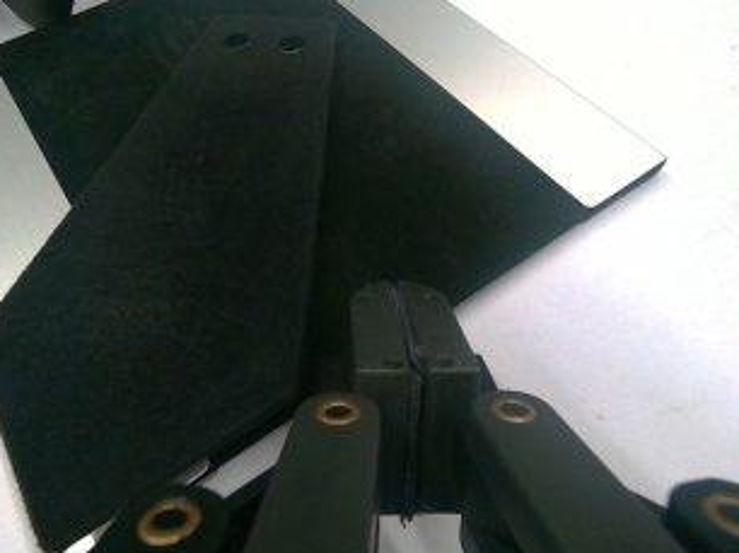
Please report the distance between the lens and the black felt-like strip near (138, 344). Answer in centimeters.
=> 9.5 centimeters.
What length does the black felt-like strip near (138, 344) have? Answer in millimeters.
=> 108 millimeters.
